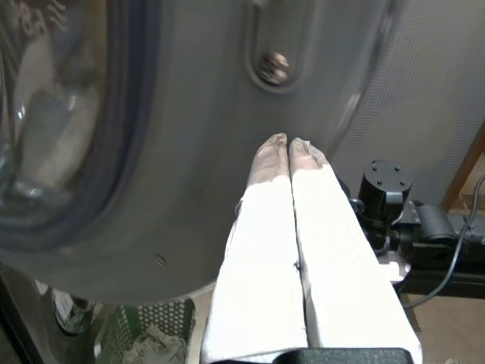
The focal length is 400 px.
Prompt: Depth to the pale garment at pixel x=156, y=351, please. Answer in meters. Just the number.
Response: 1.555

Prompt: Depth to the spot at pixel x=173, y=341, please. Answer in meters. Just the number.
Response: 1.525

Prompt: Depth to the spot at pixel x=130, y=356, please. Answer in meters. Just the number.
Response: 1.529

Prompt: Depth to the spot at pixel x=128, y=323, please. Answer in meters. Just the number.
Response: 1.433

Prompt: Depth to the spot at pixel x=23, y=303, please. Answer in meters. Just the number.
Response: 0.902

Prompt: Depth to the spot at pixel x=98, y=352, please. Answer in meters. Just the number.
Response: 1.332

